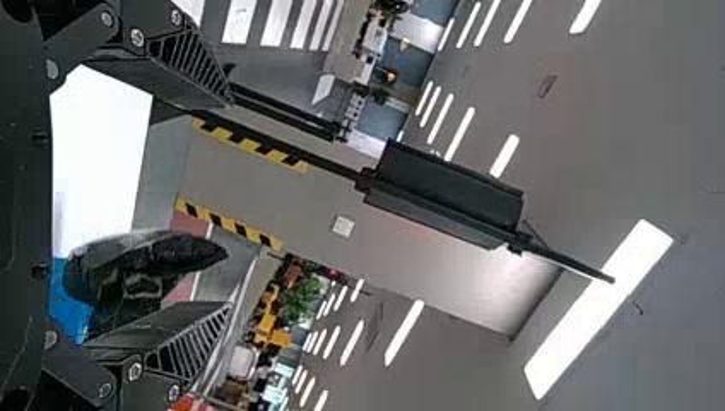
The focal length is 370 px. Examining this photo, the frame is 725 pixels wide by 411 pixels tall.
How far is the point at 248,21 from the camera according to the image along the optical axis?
2427 mm

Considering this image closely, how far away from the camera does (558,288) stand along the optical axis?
2417 millimetres

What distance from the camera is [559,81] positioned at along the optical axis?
11.651 feet

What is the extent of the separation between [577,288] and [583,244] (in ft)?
1.028

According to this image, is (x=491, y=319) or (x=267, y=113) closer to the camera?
(x=267, y=113)

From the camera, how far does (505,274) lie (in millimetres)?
2442

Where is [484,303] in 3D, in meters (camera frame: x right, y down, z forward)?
(0.829, 0.686, 2.522)

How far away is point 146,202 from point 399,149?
1445 millimetres

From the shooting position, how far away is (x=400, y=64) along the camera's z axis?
379.35 inches

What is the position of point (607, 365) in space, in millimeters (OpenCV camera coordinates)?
(1240, 823, 1859)

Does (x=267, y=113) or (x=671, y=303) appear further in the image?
(x=267, y=113)

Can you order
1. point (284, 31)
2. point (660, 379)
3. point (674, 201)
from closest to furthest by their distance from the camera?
point (660, 379), point (674, 201), point (284, 31)

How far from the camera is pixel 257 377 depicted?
8002mm

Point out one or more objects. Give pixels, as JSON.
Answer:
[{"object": "held package", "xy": [163, 256]}]

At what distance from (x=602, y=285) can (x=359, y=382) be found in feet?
13.903

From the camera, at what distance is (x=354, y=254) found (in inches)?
97.09

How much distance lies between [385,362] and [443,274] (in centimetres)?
303.1

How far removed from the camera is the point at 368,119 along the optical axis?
33.195 ft
